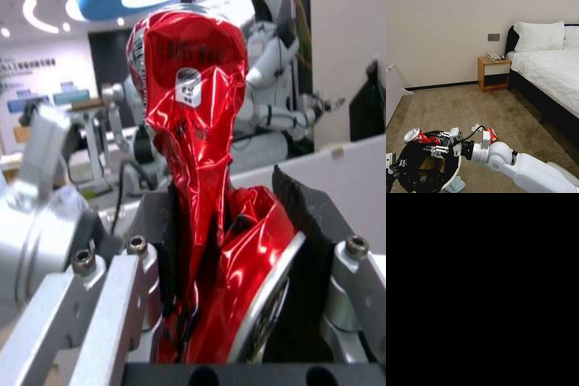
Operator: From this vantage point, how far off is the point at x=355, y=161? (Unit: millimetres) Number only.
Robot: 811
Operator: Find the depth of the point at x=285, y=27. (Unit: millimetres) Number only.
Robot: 1125
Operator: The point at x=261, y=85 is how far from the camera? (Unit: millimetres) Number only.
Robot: 1141
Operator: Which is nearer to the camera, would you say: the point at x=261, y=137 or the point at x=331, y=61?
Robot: point at x=261, y=137
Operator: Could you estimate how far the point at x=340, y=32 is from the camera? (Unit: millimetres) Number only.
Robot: 1707
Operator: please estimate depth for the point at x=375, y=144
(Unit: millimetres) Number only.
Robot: 816
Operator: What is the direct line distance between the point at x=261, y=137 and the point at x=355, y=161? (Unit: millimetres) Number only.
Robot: 525
